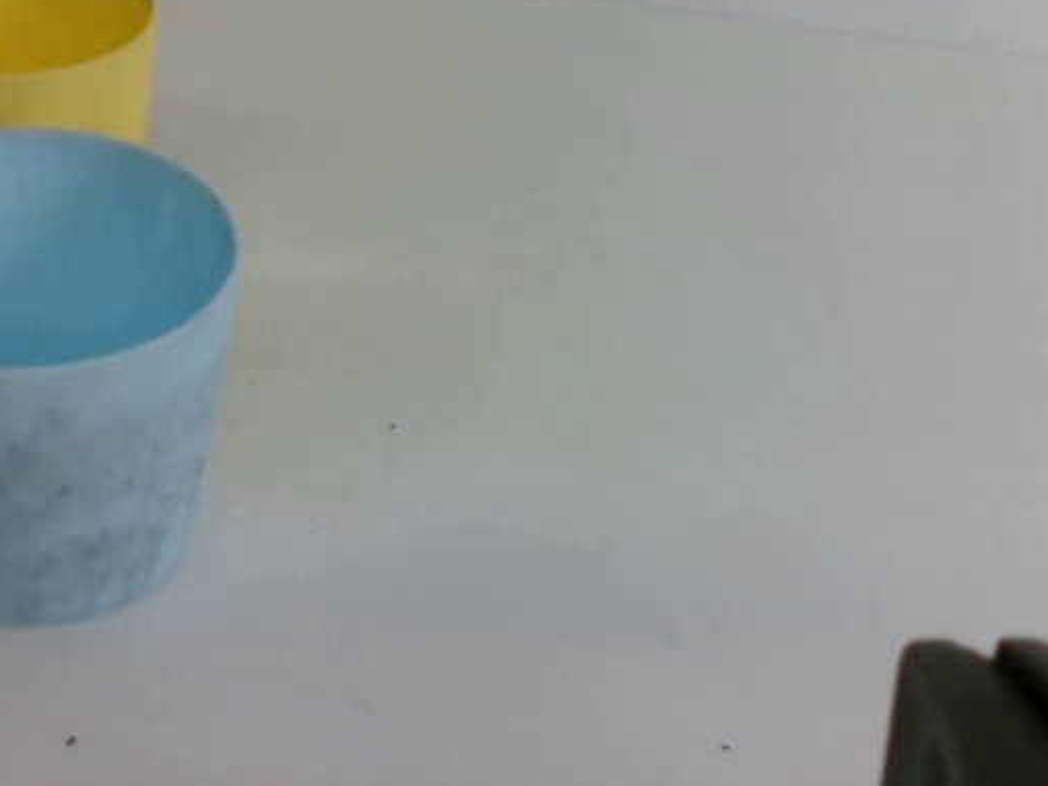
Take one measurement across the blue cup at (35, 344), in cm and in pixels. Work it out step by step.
Physical size ≈ 10.2 cm
Edges: (35, 133), (35, 621)
Size in the image = 621 - 133 = 488 px
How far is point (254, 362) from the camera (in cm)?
34.4
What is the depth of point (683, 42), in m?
0.522
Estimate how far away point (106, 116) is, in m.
0.296
